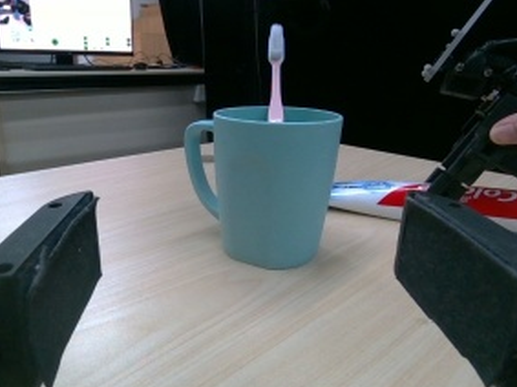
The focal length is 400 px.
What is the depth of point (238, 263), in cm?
27.7
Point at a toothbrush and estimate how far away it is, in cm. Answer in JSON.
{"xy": [276, 30], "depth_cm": 31.7}
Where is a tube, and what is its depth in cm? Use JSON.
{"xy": [373, 198], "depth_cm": 35.5}
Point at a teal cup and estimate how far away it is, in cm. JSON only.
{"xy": [274, 156], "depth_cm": 23.8}
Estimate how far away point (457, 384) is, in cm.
17.4
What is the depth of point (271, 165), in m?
0.241
